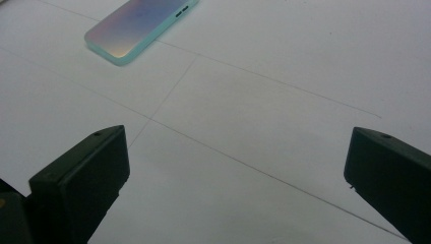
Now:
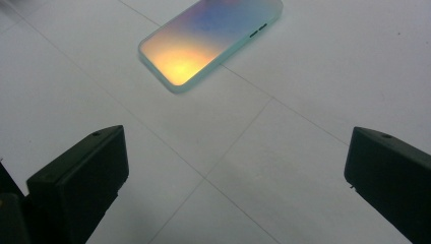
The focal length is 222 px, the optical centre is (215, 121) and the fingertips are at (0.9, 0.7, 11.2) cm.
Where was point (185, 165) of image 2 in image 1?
[133, 113]
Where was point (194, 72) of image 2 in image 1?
[133, 45]
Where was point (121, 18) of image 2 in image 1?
[66, 21]
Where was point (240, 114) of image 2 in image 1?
[174, 70]
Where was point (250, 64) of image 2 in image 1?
[178, 35]
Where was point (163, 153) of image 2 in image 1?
[114, 109]
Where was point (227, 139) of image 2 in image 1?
[166, 89]
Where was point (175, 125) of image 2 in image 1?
[122, 87]
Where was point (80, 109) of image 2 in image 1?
[37, 92]
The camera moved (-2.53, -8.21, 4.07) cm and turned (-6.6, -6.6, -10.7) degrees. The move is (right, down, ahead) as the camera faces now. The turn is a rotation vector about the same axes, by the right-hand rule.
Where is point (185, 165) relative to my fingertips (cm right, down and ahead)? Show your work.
In image 1: (133, 113)
Lens distortion: small
Without the rotation = (133, 113) rotated by (6.6, 6.6, 10.7) degrees = (165, 75)
Disparity in y = 75 - 165 = -90 px
Pixels from centre = 75 - 121 = -46 px
Depth = (focal length × move down - pixels from centre × move ahead) / disparity = (222 × (-8.21) - (-46) × 4.07) / (-90) = (-1822.62 - (-187.22)) / (-90) = -1635.4 / (-90) = 18.2 cm
Right of the camera = (x - centre x) × depth / focal length = (185 - 215) × 18.2 / 222 = -2.5 cm
Down from the camera = (y - centre y) × depth / focal length = (165 - 121) × 18.2 / 222 = 3.6 cm
Offset = (right, down, depth) - fingertips = (-2.5, 3.6, 18.2) - (0.9, 0.7, 11.2) = (-3.4, 2.9, 7.0) cm
Would closing now pinch that exact spot? no
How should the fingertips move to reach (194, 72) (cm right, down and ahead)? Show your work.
In image 1: (133, 45)
Lens distortion: small
Without the rotation = (133, 45) rotated by (6.6, 6.6, 10.7) degrees = (175, 6)
Disparity in y = 6 - 72 = -66 px
Pixels from centre = 6 - 121 = -115 px
Depth = (focal length × move down - pixels from centre × move ahead) / disparity = (222 × (-8.21) - (-115) × 4.07) / (-66) = (-1822.62 - (-468.05)) / (-66) = -1354.57 / (-66) = 20.5 cm
Right of the camera = (x - centre x) × depth / focal length = (194 - 215) × 20.5 / 222 = -1.9 cm
Down from the camera = (y - centre y) × depth / focal length = (72 - 121) × 20.5 / 222 = -4.5 cm
Offset = (right, down, depth) - fingertips = (-1.9, -4.5, 20.5) - (0.9, 0.7, 11.2) = (-2.8, -5.2, 9.3) cm
Would closing now pinch that exact spot? no
